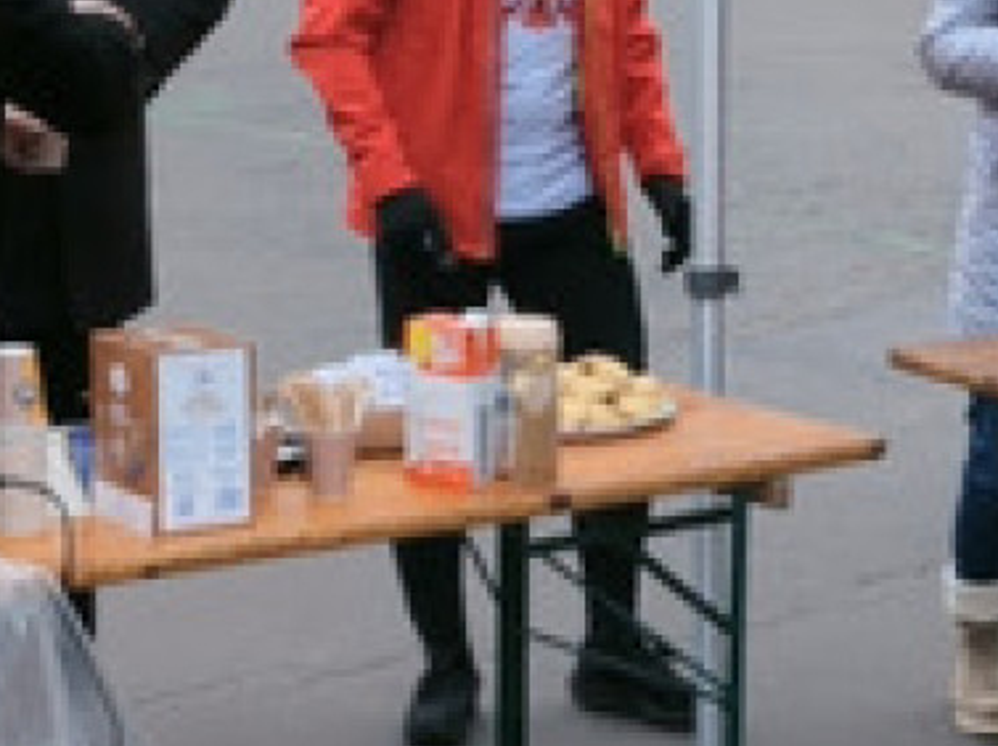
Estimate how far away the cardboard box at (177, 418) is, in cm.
318.2
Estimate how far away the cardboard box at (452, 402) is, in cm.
338.1
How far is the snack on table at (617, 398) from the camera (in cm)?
369.3
